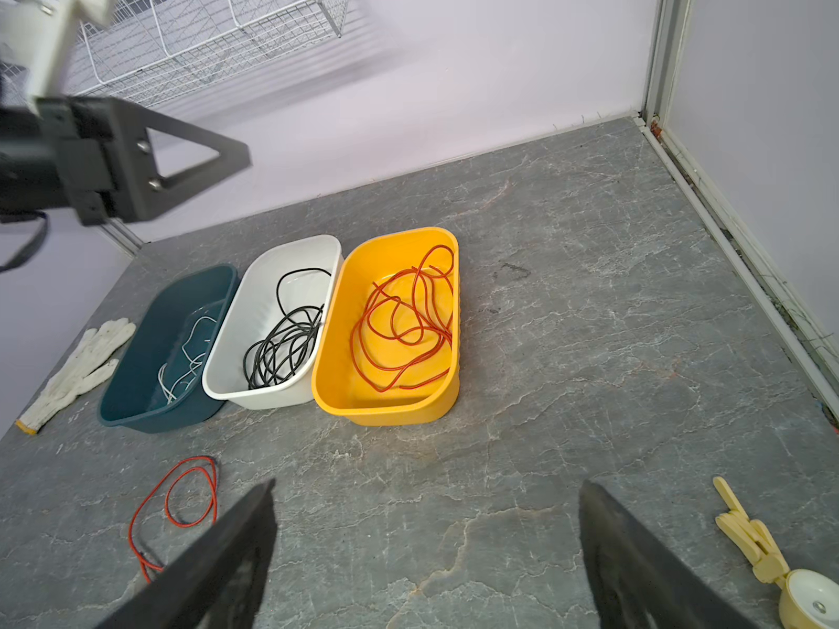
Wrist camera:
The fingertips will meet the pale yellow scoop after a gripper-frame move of 9.3 in to the right, 6.3 in down and 1.9 in forward.
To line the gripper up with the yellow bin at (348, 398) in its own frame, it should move 3.5 in to the left and 7.9 in down.
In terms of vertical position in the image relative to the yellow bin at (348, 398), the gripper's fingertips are further down.
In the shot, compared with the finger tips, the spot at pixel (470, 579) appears lower.
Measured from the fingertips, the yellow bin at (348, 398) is 13.6 in away.
